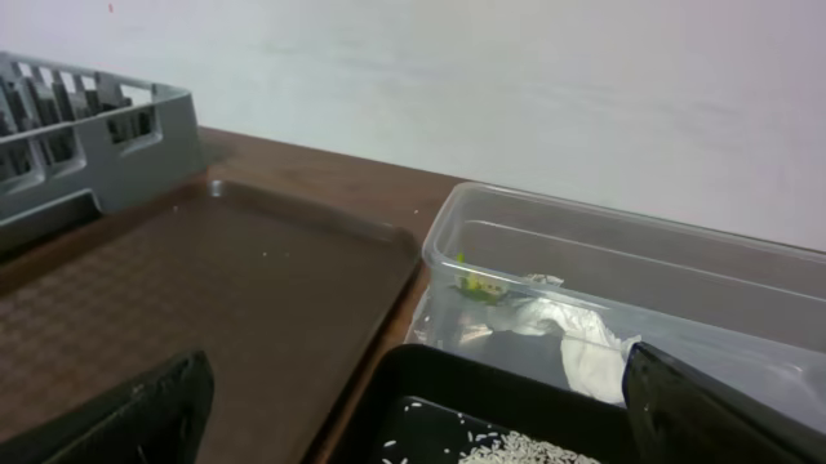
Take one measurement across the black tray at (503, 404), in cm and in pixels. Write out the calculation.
Actual size ≈ 14.9 cm
Edges: (359, 404), (611, 404)
Size in the image = 611 - 359 = 252 px
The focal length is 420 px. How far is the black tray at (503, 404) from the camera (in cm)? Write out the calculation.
Depth = focal length · actual size / size in the image = 420 · 14.9 / 252 = 24.8 cm
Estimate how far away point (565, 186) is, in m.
0.582
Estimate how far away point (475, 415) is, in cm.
27.4
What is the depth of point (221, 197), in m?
0.497
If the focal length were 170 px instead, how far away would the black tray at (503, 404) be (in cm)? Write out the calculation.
Depth = focal length · actual size / size in the image = 170 · 14.9 / 252 = 10.1 cm
